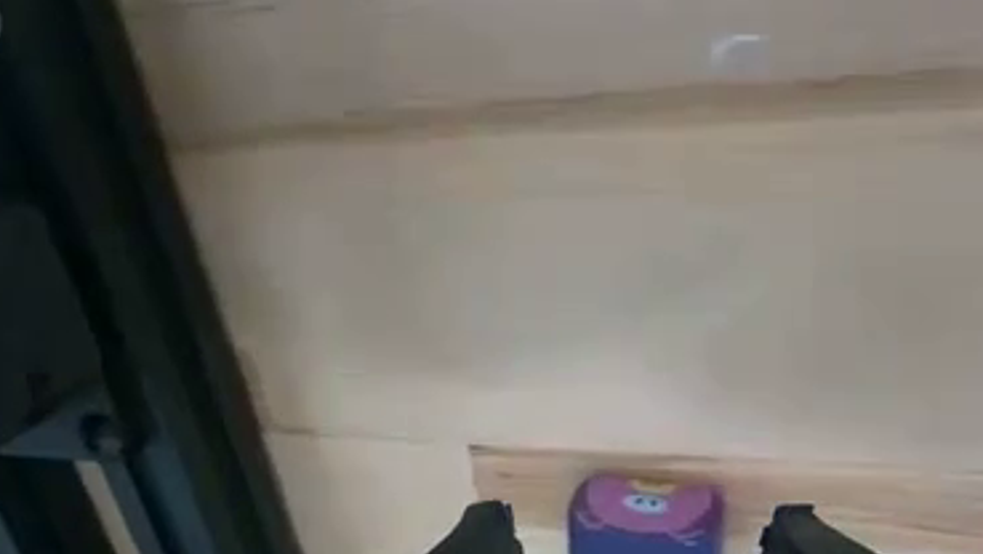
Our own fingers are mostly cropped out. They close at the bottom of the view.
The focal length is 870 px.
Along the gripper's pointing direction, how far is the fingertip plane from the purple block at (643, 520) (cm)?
Around 2.6 cm to go.
